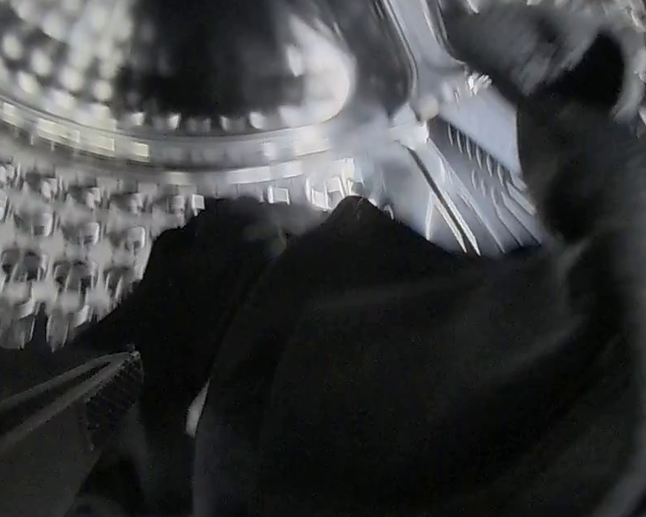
Between the spot at (295,17) and the spot at (360,100), the nearer to the camera turns out to be the spot at (295,17).
The Euclidean distance from the spot at (377,20) to the spot at (295,17) measures 5.0 cm.
Of the spot at (364,20) and the spot at (341,93), the shallower in depth is the spot at (364,20).
The camera sees the spot at (420,30) at a depth of 23.2 cm.
The camera's distance to the spot at (377,20) comes out to 22.0 cm.
The 3D distance between the spot at (420,30) and the spot at (360,100) comes to 6.4 cm.
